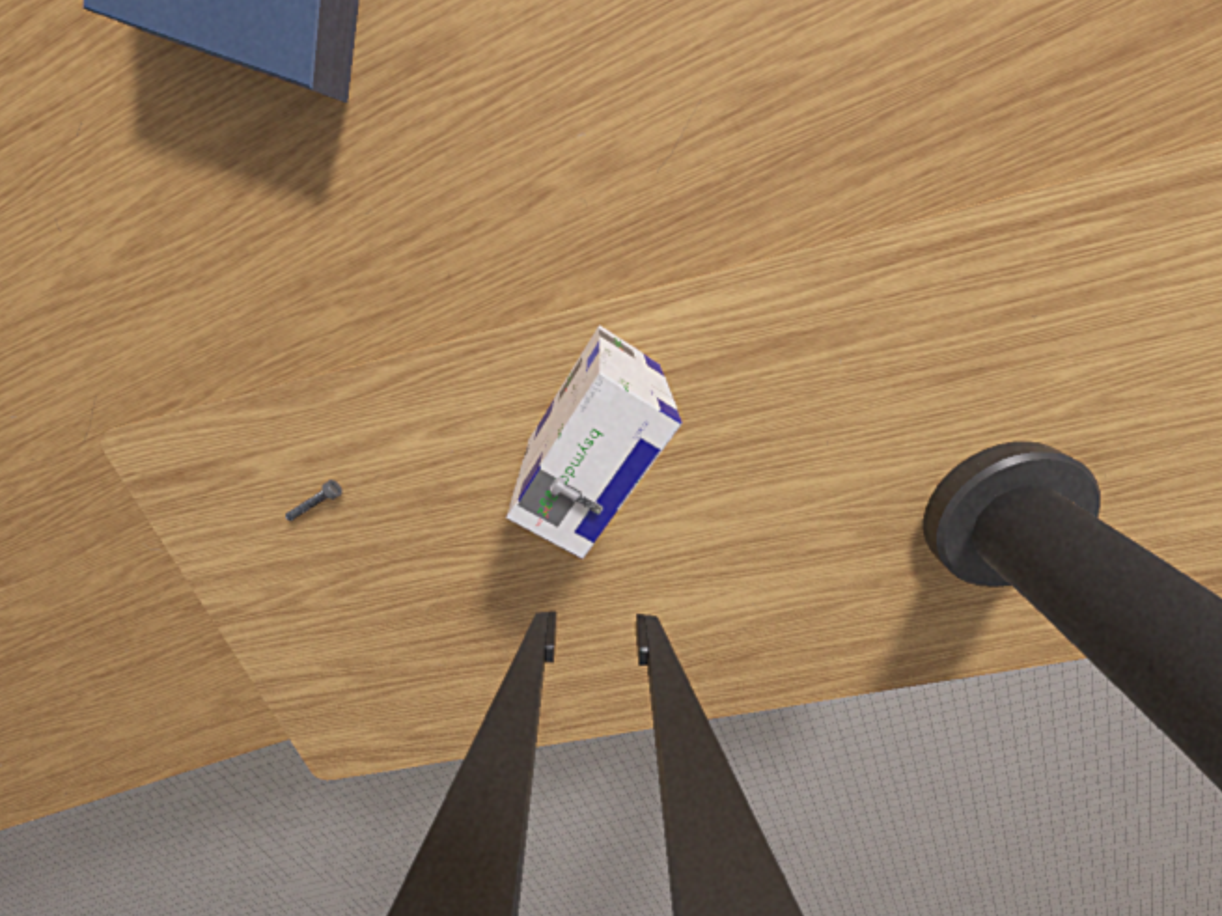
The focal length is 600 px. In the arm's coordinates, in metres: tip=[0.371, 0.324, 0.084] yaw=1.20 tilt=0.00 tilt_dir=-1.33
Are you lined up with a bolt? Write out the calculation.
Bolt: at (573, 495)
Spot straight below the gripper: (596, 494)
Gap right in the picture ≈ -0.010 m
Gap up in the picture ≈ 0.003 m
Picture right, in the arm's axes = (cos(yaw), sin(yaw)) = (cos(1.20), sin(1.20)) = (0.362, 0.932)
Picture up, in the arm's axes = (-sin(yaw), cos(yaw)) = (-0.932, 0.362)
Move = gap right × picture right + gap up × picture up = -0.010 × (0.362, 0.932) + 0.003 × (-0.932, 0.362) = (-0.006, -0.008) m
New position = tip + move = (0.371, 0.324) + (-0.006, -0.008) = (0.365, 0.316) m
Distance to move = √((-0.006)² + (-0.008)²) = 0.010 m
Lined up (within 0.02 m)? 0.010 < 0.02, so yes
